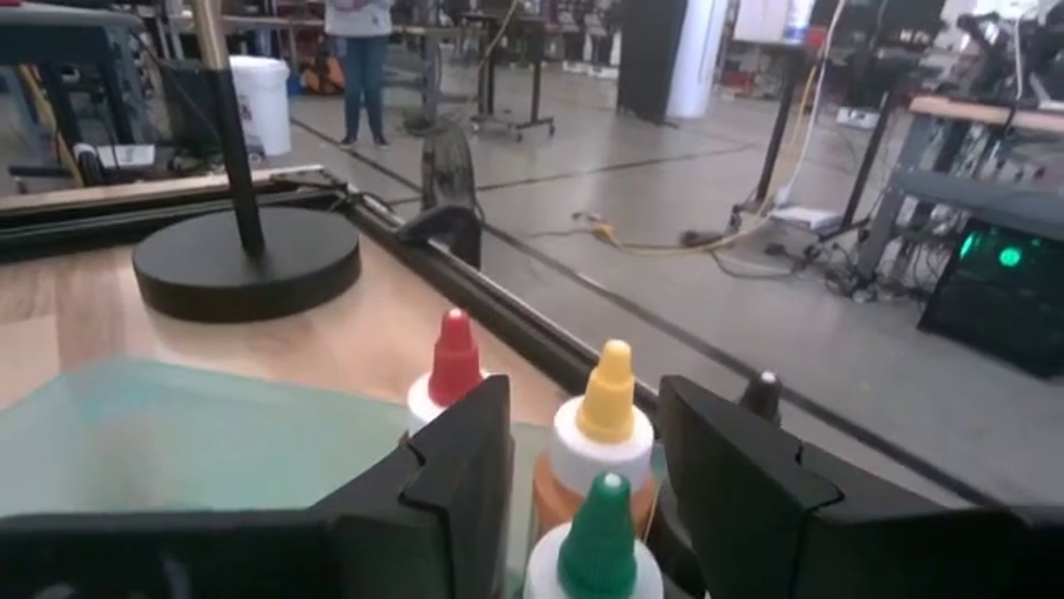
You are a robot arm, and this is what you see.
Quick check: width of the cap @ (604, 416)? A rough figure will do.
About 1 centimeter across.
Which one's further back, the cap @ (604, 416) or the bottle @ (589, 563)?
My answer is the cap.
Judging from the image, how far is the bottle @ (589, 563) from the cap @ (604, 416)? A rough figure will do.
They're about 4 centimeters apart.
